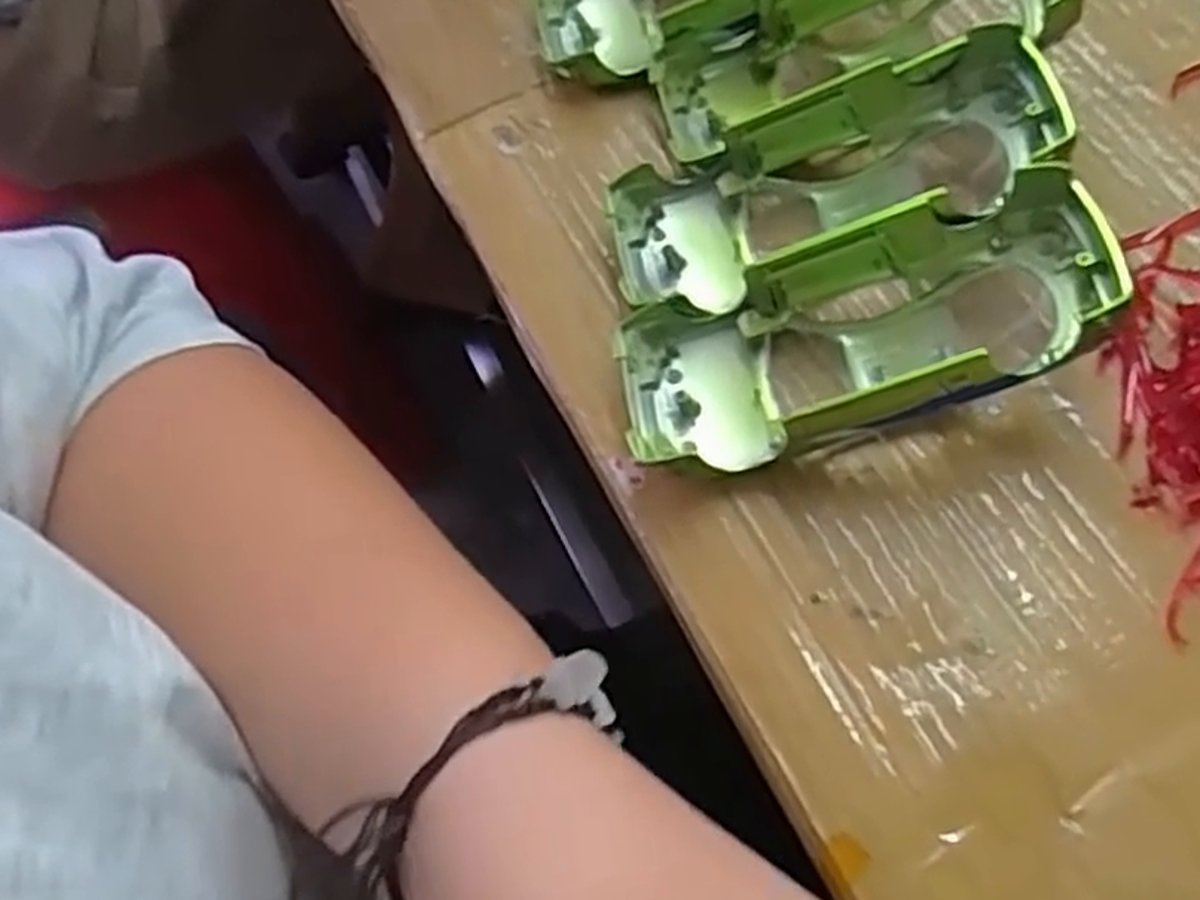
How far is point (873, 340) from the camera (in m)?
0.266
